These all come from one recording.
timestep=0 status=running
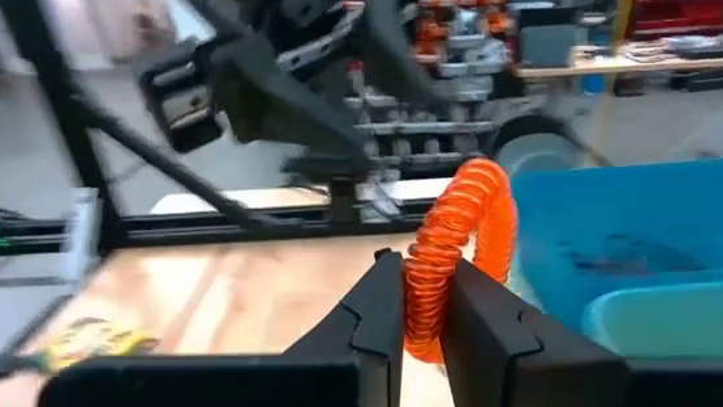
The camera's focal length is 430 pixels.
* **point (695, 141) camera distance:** 274.8 cm.
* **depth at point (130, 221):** 70.7 cm.
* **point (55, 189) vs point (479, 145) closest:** Point (479, 145).
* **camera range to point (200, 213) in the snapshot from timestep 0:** 71.7 cm.
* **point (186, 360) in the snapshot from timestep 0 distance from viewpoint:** 3.6 cm.
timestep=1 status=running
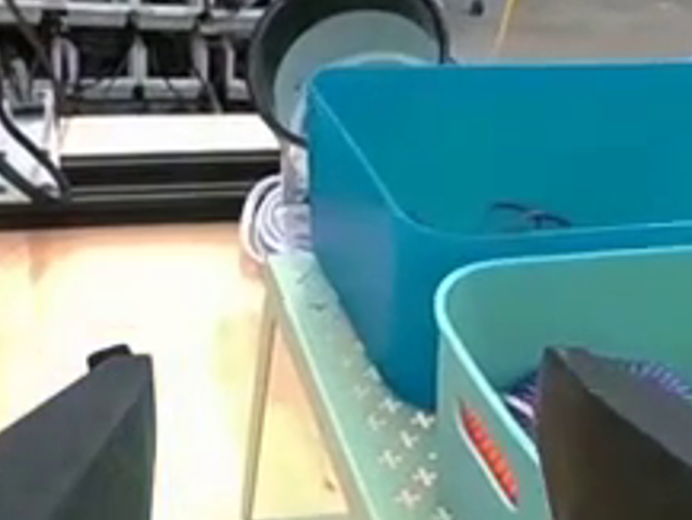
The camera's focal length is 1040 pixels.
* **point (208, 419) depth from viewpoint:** 51.8 cm.
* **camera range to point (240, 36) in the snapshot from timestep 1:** 233.3 cm.
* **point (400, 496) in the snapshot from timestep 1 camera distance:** 29.0 cm.
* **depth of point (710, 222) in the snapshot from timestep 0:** 31.0 cm.
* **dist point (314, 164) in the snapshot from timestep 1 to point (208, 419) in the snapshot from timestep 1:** 19.7 cm.
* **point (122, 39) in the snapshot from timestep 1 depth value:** 225.9 cm.
